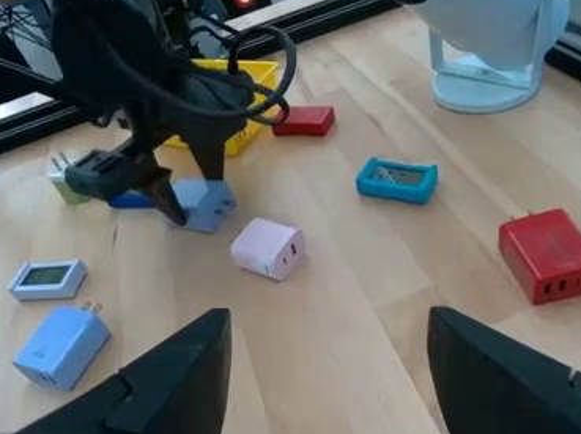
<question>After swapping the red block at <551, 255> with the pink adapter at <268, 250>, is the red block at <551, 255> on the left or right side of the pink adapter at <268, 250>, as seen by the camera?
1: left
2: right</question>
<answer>1: left</answer>
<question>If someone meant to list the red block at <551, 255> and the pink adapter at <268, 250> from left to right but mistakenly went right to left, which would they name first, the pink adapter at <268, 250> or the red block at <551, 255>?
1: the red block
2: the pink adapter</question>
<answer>1: the red block</answer>
